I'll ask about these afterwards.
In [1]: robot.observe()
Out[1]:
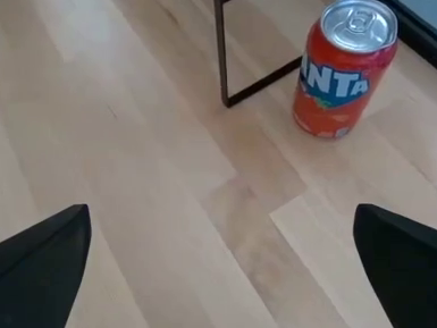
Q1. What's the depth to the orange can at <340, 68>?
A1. From the lens, the orange can at <340, 68> is about 28.2cm away.

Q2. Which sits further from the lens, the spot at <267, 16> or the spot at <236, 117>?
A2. From the camera's viewpoint, the farther of the spot at <236, 117> and the spot at <267, 16> is the spot at <267, 16>.

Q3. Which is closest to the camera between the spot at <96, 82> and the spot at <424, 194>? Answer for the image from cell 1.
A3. Of the two, the spot at <96, 82> and the spot at <424, 194>, the one nearest the camera is the spot at <424, 194>.

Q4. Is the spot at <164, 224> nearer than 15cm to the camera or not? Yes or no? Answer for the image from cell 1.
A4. no

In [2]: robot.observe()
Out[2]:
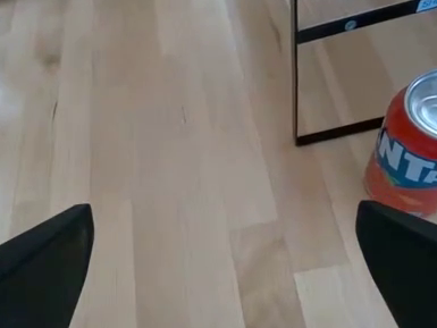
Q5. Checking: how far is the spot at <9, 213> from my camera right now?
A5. The distance between the camera and the spot at <9, 213> comes out to 39.3cm.

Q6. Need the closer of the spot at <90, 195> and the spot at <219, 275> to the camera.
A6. Of the spot at <90, 195> and the spot at <219, 275>, the one in front from the camera's view is the spot at <219, 275>.

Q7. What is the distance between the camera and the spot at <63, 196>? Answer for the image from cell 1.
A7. Along the camera's viewing axis, the spot at <63, 196> is 36.1cm out.

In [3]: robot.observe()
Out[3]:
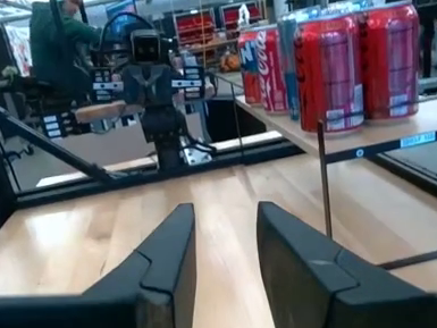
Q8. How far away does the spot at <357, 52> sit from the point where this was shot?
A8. The distance from the camera to the spot at <357, 52> is 38.1cm.

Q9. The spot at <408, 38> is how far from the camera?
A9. The camera depth at the spot at <408, 38> is 37.6cm.

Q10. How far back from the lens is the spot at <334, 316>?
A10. Seen from the camera, the spot at <334, 316> lies at a depth of 6.2cm.

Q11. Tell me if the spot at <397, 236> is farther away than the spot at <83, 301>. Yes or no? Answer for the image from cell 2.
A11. no

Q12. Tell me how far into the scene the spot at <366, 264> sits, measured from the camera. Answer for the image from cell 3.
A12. Along the camera's viewing axis, the spot at <366, 264> is 7.1cm out.

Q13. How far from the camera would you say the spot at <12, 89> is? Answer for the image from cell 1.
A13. The spot at <12, 89> has a depth from the camera of 42.3cm.

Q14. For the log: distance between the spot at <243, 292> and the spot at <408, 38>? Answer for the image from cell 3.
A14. The actual distance between the spot at <243, 292> and the spot at <408, 38> is close to 31.3cm.

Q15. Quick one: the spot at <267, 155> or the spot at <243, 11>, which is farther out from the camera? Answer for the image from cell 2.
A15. In terms of distance to the camera, between the spot at <243, 11> and the spot at <267, 155> the larger belongs to the spot at <243, 11>.

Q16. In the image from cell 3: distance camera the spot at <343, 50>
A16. Looking through the camera, the spot at <343, 50> is about 36.9cm away.

